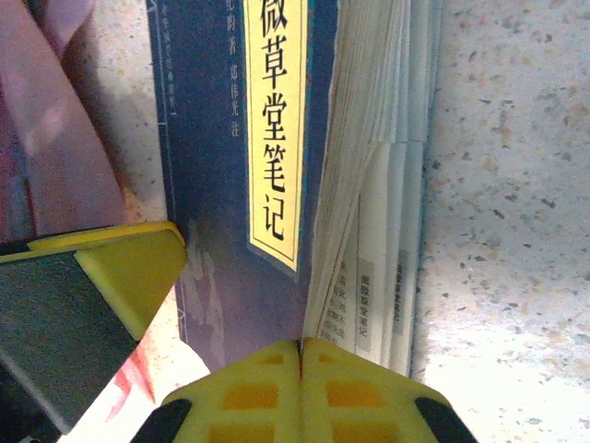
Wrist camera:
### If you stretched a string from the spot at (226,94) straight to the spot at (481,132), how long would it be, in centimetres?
approx. 7.8 cm

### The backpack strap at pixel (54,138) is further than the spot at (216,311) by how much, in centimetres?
approx. 3.0 cm

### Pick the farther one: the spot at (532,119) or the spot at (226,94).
the spot at (226,94)

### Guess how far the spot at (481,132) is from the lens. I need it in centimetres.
approx. 10.0 cm

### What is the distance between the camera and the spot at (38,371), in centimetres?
approx. 10.4 cm

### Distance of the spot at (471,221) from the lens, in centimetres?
approx. 10.6 cm

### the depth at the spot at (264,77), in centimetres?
approx. 9.7 cm

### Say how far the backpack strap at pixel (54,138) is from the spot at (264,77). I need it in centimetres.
approx. 14.9 cm

